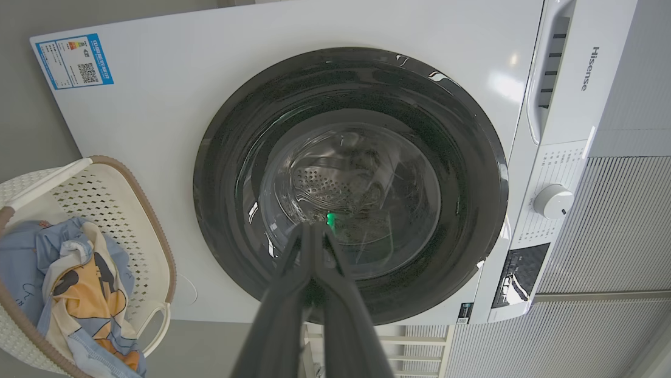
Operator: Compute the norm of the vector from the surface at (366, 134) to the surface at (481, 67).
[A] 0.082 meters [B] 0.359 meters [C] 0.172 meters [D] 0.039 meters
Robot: C
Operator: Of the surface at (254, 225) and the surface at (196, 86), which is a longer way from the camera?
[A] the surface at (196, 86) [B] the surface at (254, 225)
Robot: B
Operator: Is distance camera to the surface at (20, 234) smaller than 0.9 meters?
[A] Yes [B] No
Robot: A
